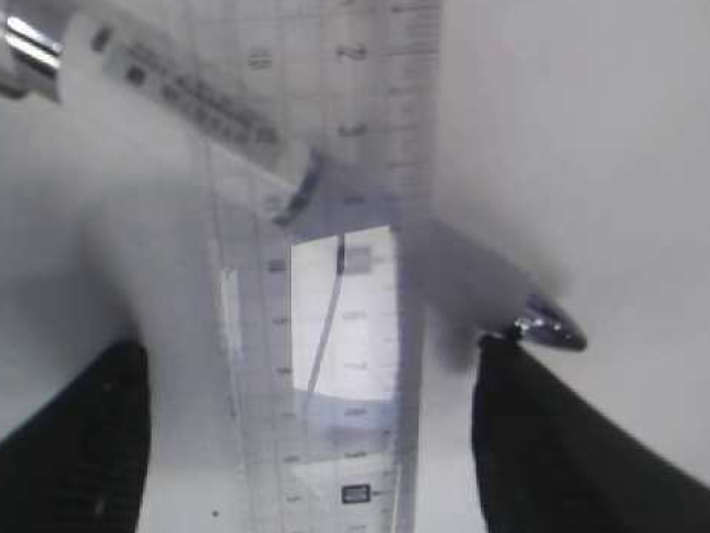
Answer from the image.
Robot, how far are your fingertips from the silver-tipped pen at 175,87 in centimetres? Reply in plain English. The distance from the fingertips to the silver-tipped pen at 175,87 is 5.7 cm.
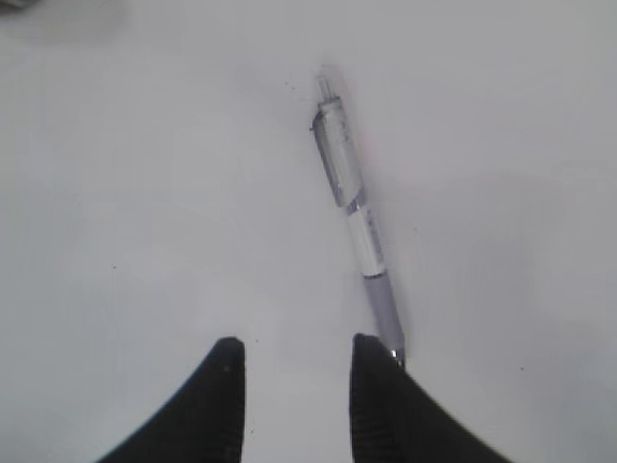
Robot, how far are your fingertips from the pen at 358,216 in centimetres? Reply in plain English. The distance from the fingertips to the pen at 358,216 is 13.2 cm.
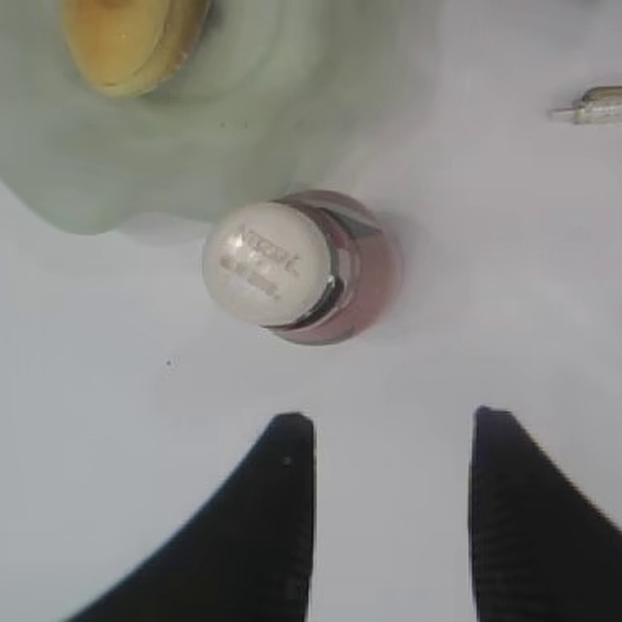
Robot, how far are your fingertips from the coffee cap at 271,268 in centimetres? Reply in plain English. The distance from the fingertips to the coffee cap at 271,268 is 9.1 cm.
